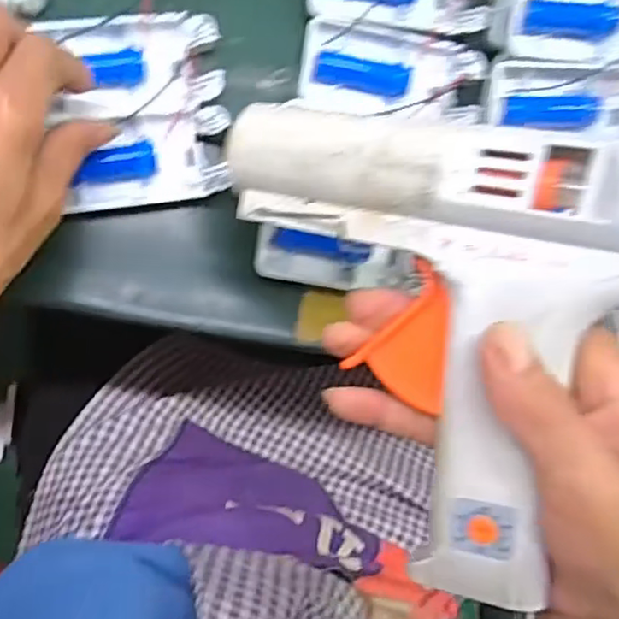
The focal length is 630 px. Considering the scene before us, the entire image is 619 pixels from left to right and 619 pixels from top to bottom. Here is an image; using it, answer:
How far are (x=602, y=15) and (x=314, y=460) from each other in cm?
36.8

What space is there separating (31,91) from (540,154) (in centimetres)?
18.0

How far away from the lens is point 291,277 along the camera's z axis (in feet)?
1.104

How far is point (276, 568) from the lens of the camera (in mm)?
346

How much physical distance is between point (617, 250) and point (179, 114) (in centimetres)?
20.8

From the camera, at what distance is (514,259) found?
0.223m

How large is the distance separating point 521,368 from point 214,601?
7.11 inches

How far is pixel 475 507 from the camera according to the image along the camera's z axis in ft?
0.753

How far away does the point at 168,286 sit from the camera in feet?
1.085

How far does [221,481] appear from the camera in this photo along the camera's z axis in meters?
0.477

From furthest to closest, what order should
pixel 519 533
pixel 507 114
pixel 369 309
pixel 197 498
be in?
pixel 197 498, pixel 507 114, pixel 369 309, pixel 519 533

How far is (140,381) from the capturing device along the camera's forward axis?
0.516 meters

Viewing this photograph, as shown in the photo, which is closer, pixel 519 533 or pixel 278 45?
pixel 519 533

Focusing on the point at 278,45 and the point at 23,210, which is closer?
the point at 23,210

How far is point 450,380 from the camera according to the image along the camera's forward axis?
0.775ft

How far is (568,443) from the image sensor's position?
207 millimetres

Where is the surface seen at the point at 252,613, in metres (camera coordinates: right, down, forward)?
(-0.028, 0.145, 0.292)

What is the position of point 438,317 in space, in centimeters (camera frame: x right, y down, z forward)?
(4.5, 0.4, 24.0)

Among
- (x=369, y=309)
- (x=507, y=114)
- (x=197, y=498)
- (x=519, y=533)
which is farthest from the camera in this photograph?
(x=197, y=498)

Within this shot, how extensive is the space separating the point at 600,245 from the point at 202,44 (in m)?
0.214

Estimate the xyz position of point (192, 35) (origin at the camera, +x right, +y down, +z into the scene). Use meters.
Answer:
(-0.060, -0.135, 0.318)
